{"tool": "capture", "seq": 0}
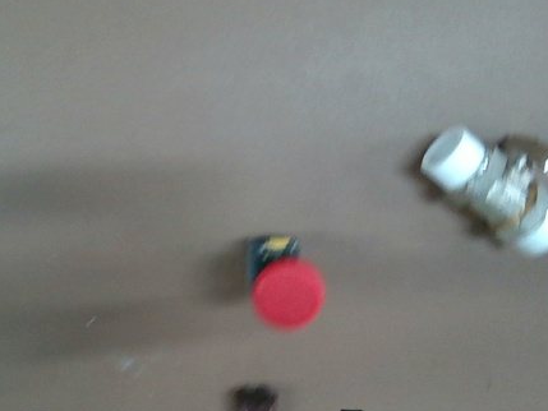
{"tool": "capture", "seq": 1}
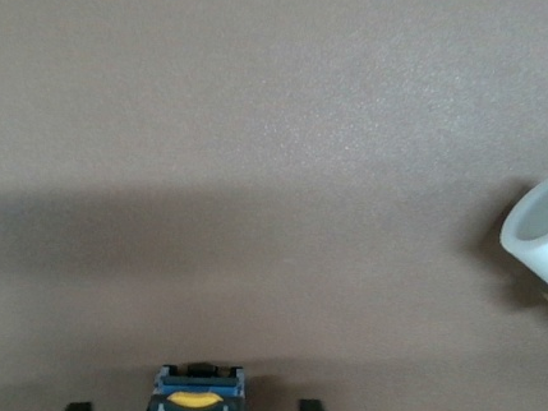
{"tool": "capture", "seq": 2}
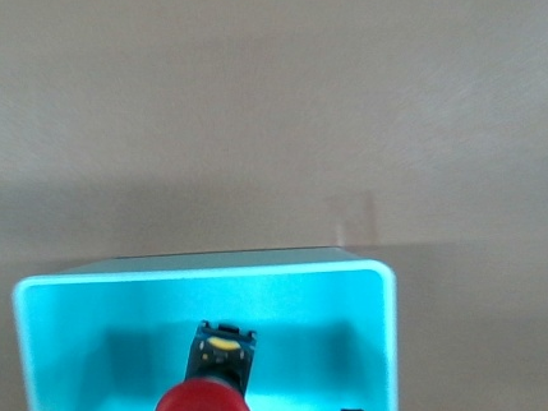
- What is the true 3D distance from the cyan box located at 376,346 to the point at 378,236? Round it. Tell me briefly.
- Looks like 7 cm.
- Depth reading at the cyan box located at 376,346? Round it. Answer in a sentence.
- The camera is 20 cm from the cyan box located at 376,346.
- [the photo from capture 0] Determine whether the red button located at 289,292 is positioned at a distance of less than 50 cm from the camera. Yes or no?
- Yes.
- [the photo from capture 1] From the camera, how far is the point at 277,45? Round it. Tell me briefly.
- 17 cm or so.
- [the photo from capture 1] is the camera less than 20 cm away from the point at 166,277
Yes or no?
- Yes.
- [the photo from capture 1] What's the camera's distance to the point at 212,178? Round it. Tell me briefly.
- Looks like 17 cm.
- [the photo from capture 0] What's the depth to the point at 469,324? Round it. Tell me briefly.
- 37 cm, roughly.
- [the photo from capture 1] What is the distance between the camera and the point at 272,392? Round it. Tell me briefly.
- Maybe 18 cm.
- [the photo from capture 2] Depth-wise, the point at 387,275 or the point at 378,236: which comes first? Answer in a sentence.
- The point at 387,275 is the nearer one.
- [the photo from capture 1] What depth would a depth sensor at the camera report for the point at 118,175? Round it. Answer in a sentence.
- I'd say 17 cm.
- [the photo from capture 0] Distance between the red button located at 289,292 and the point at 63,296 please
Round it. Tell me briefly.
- Looks like 16 cm.
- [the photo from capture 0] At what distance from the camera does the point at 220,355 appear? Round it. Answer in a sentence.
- The point at 220,355 sits about 34 cm away.
